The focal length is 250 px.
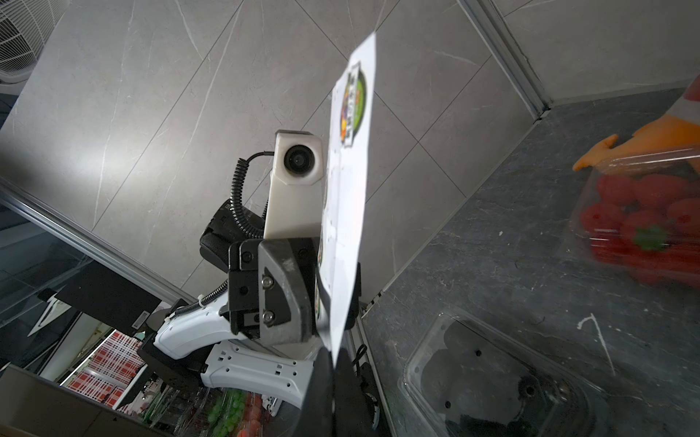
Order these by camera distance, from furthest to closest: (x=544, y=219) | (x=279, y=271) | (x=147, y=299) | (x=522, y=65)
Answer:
(x=147, y=299)
(x=522, y=65)
(x=544, y=219)
(x=279, y=271)

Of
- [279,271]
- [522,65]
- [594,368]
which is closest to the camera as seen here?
[279,271]

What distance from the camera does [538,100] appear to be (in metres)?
0.647

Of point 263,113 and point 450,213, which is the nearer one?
point 263,113

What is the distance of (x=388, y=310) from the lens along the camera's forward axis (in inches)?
24.33

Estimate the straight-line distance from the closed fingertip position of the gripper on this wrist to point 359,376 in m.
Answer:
0.533

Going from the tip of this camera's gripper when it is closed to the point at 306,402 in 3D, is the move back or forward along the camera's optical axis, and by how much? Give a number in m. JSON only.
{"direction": "back", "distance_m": 0.029}

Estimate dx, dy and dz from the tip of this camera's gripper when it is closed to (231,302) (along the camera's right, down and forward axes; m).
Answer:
(-0.079, 0.007, 0.086)

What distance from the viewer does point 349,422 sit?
60mm

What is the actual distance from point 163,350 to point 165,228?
33.7 cm

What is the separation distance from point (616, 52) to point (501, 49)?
0.212m

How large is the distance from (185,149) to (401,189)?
0.553 meters

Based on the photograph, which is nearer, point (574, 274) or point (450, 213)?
point (574, 274)

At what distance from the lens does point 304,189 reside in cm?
18.4

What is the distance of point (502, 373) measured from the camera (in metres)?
0.281

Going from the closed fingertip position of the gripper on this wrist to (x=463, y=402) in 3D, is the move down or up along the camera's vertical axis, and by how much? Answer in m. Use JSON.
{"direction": "down", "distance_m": 0.167}

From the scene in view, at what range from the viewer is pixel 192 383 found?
413mm

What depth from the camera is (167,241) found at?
631mm

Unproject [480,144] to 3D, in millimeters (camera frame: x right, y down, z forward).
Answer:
(398, -192, 676)

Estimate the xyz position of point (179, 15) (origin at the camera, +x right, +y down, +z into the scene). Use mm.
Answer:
(-331, -402, 516)

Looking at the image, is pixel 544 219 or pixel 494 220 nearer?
pixel 544 219

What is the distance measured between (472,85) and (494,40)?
98mm

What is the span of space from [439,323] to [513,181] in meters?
0.372

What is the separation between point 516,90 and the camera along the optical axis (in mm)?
651

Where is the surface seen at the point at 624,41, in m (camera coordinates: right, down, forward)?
(0.516, -0.297, 0.440)

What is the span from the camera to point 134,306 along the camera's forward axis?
718 mm

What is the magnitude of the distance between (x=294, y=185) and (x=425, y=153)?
1.875 ft
